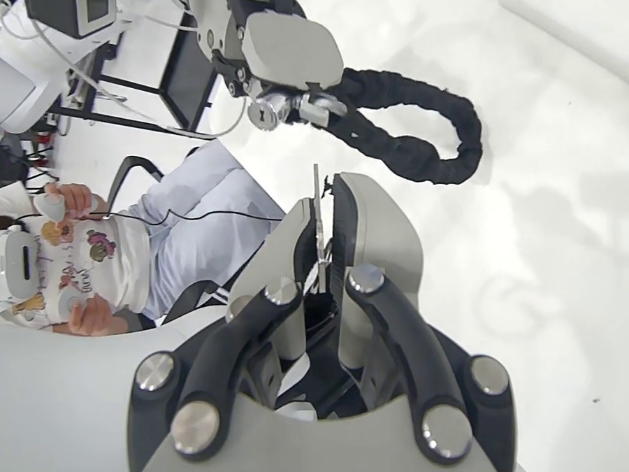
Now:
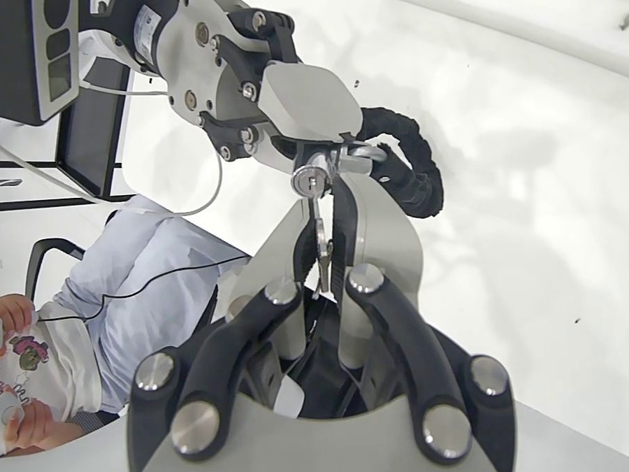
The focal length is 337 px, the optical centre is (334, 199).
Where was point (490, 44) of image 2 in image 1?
[601, 86]
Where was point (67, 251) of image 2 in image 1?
[149, 171]
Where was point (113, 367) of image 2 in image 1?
[162, 281]
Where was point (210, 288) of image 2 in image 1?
[258, 240]
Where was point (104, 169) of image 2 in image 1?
[196, 106]
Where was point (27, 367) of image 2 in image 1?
[95, 258]
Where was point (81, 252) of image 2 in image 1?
[160, 176]
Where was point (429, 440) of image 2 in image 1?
on the gripper
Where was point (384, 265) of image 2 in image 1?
moved
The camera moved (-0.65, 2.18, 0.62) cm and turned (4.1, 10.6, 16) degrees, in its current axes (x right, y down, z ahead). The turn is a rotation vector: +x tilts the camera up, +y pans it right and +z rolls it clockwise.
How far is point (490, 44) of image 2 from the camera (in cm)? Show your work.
In image 1: (601, 86)
Lens distortion: too large to triangulate
Estimated depth ≈ 36.0 cm
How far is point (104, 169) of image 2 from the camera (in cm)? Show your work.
In image 1: (196, 106)
Lens distortion: small
With the camera's turn undone = (196, 106) rotated by (-4.1, -10.6, -16) degrees = (100, 177)
Disparity in y = 177 - 169 = 8 px, too small to triangulate
Estimated depth ≈ 104.2 cm
